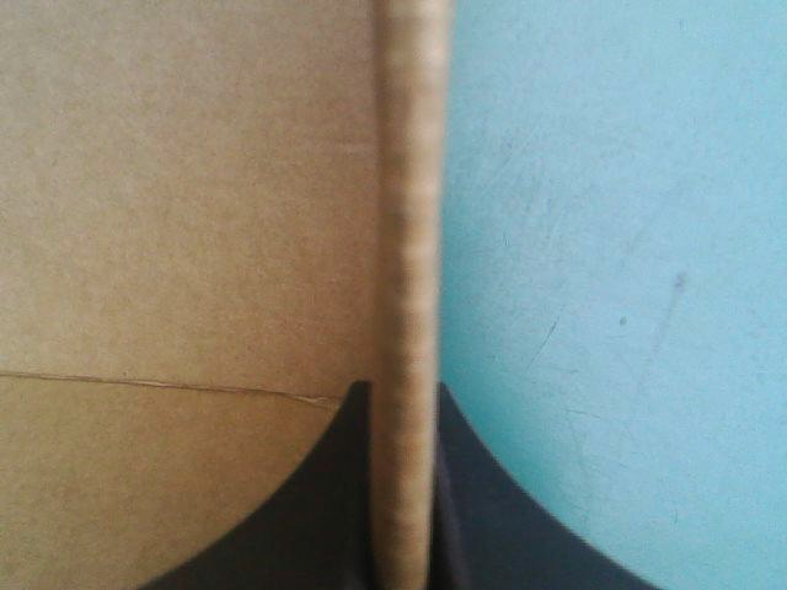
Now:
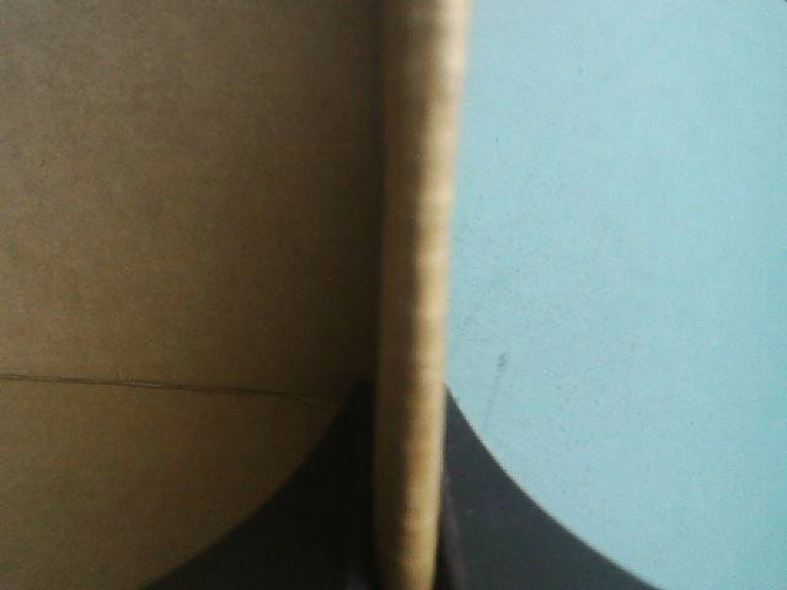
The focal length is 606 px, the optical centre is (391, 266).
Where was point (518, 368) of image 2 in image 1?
[700, 288]
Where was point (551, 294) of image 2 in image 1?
[748, 203]
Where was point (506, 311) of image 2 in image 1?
[686, 224]
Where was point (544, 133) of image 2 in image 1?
[744, 11]
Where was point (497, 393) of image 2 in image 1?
[672, 316]
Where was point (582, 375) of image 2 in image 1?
[786, 298]
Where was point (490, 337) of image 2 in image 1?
[665, 253]
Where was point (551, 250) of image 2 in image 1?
[750, 151]
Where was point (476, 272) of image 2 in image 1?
[650, 181]
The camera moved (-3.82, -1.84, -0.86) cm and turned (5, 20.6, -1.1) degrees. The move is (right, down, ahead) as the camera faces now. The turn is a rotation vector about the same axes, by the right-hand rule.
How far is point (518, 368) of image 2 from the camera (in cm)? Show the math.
Match in image 1: (700, 288)
Lens distortion: small
Without the rotation = (700, 288) rotated by (-5, -20.6, 1.1) degrees = (459, 340)
Shift in x = 459 − 518 = -59 px
Pixels from centre = 459 − 391 = 68 px
Depth = (focal length × move right − pixels from centre × move ahead) / shift = (606 × (-3.82) − 68 × (-0.86)) / (-59) = (-2314.92 − (-58.48)) / (-59) = -2256.44 / (-59) = 38.2 cm
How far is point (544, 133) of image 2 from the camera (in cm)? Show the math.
Match in image 1: (744, 11)
Lens distortion: small
Without the rotation = (744, 11) rotated by (-5, -20.6, 1.1) degrees = (491, 102)
Shift in x = 491 − 544 = -53 px
Pixels from centre = 491 − 391 = 100 px
Depth = (focal length × move right − pixels from centre × move ahead) / shift = (606 × (-3.82) − 100 × (-0.86)) / (-53) = (-2314.92 − (-86)) / (-53) = -2228.92 / (-53) = 42.1 cm
